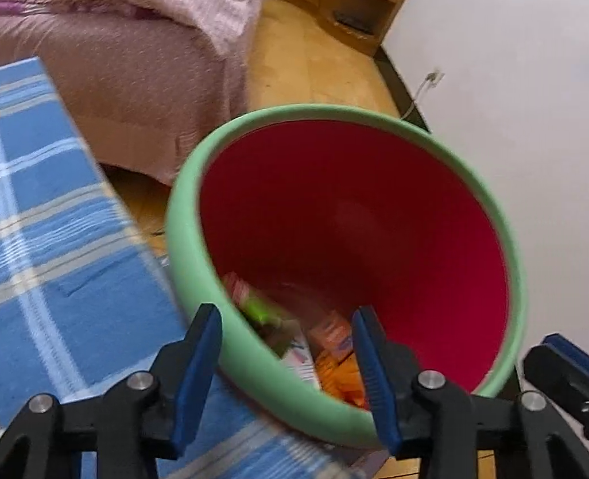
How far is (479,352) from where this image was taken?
0.21m

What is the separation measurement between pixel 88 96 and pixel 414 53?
1.64 metres

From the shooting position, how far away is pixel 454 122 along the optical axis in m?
1.27

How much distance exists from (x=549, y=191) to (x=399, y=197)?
820mm

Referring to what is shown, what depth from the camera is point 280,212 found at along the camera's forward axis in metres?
0.31

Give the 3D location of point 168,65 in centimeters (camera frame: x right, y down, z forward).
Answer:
(-23.6, -32.2, 57.2)

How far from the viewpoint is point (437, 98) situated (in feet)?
4.59

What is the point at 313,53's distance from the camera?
1828 millimetres

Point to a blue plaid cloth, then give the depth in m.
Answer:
(8, 234), 0.140 m

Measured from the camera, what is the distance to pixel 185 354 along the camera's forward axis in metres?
0.08

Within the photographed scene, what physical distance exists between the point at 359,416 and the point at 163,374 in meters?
0.09

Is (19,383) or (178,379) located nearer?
(178,379)

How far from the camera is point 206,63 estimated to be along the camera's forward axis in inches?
22.88

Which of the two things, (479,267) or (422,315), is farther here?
(422,315)

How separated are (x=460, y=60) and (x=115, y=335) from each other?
5.190ft

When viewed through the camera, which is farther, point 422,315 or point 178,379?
point 422,315

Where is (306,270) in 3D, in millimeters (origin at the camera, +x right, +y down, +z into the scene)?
(13, 33, 379)

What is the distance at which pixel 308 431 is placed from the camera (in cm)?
13.0
